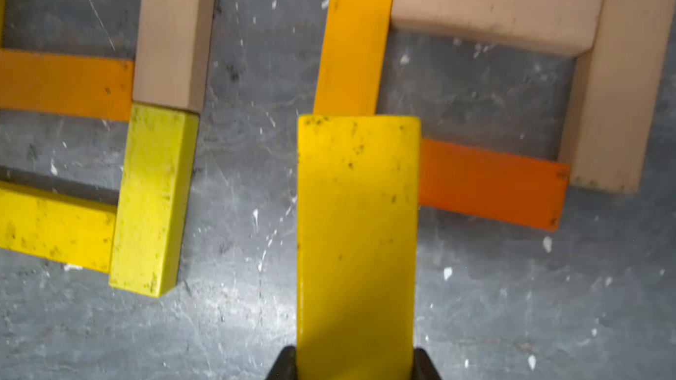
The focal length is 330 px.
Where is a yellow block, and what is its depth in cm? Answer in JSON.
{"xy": [354, 236], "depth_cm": 7.9}
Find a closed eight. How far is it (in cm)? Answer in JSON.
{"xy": [56, 84], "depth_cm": 16.9}
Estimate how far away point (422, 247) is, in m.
0.171
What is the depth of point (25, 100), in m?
0.171
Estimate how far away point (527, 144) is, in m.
0.164
